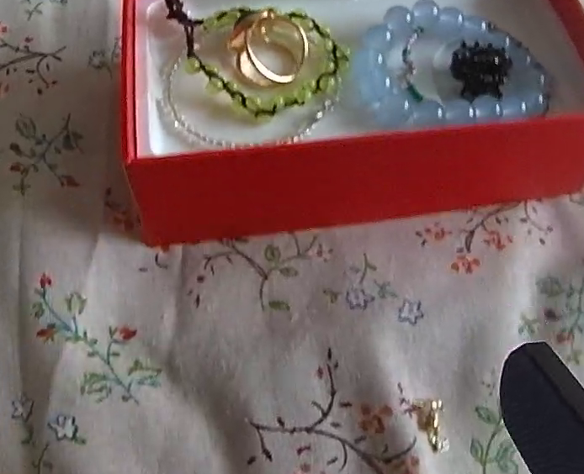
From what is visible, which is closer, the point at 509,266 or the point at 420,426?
the point at 420,426

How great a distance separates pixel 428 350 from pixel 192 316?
82 millimetres

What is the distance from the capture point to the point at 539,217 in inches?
9.41

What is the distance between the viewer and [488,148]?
19.9 centimetres

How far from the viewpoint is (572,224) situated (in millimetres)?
237

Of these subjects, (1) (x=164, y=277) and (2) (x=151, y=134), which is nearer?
(2) (x=151, y=134)

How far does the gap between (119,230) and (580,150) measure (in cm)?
17.5

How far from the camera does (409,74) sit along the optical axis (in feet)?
0.724

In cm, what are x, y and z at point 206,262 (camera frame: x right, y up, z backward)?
(-3.1, -1.0, -22.4)

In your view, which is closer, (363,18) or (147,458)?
(147,458)

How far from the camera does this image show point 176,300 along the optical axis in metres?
0.216

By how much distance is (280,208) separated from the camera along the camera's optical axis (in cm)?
21.3

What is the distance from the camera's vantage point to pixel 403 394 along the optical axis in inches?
7.93

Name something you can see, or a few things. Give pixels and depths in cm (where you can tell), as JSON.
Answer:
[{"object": "black clip", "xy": [481, 64], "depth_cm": 21.7}, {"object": "red box", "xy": [376, 180], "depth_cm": 20.7}, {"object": "green bead bracelet", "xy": [315, 88]}, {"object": "blue bead bracelet", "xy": [380, 96]}]

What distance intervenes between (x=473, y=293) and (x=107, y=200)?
5.60 inches

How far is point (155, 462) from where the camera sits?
187 millimetres

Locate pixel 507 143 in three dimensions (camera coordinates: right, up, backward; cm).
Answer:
(7.3, 3.0, -19.9)

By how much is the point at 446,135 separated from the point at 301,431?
0.105m
